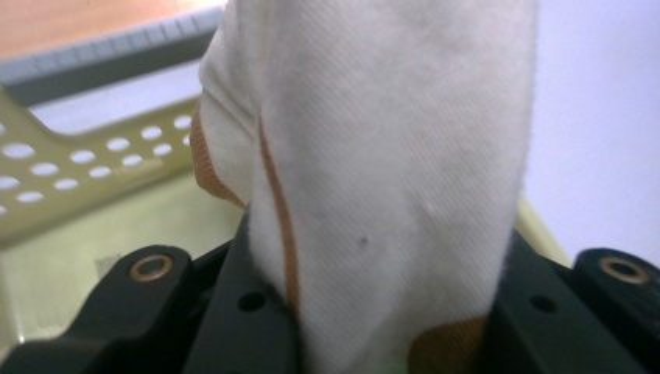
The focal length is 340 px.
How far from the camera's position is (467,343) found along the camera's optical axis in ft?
0.202

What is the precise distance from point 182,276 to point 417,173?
0.048 m

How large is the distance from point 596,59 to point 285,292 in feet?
1.106

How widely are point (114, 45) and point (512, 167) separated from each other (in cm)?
13.4

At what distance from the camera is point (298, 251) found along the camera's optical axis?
0.058 metres

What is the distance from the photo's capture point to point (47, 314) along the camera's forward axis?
15.6cm

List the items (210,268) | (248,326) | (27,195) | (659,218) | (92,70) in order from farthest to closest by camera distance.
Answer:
(659,218) → (27,195) → (92,70) → (210,268) → (248,326)

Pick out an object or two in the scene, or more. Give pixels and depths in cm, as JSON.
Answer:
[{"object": "perforated basket wall", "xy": [70, 164], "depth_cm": 14.7}]

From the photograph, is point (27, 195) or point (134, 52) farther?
point (27, 195)

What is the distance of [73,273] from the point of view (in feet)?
0.535

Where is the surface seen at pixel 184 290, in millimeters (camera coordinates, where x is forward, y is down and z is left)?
(65, 20, 28)

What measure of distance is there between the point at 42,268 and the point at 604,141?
35.8 centimetres

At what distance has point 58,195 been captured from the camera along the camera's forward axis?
158 mm

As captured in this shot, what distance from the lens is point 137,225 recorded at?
0.577ft

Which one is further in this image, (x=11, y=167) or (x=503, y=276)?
(x=11, y=167)

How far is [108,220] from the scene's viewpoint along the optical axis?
0.174 m

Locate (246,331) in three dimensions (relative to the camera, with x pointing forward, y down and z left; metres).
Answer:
(0.054, 0.023, 0.013)

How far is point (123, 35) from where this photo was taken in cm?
12.1
